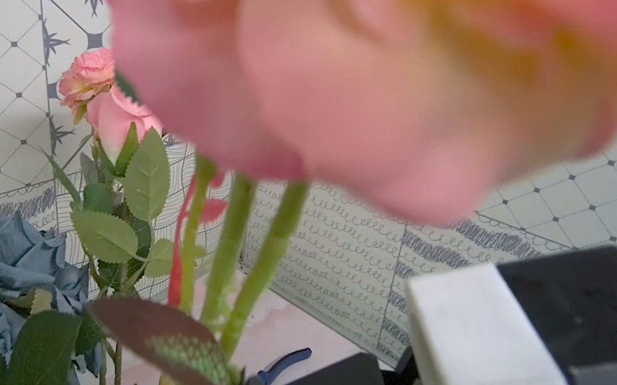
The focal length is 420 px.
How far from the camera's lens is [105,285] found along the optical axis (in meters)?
0.286

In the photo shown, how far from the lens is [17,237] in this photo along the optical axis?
0.229 metres

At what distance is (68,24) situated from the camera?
475 millimetres

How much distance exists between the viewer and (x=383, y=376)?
0.179 meters

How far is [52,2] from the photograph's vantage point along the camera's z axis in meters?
0.451

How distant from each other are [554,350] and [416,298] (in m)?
0.031

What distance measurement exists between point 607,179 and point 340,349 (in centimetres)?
43.6

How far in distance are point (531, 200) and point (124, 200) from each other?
54.6 centimetres

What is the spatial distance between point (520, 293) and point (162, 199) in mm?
234

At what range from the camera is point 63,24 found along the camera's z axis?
469 mm

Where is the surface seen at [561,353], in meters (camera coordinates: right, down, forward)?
(0.045, 0.027, 0.089)

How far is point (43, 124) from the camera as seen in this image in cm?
49.0

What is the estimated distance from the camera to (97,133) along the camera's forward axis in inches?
10.81

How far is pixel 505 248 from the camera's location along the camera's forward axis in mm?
665

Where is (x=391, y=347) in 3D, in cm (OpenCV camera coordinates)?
(13.8, 25.8, 82.0)

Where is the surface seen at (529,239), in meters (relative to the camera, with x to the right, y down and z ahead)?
(0.291, 0.057, 0.643)
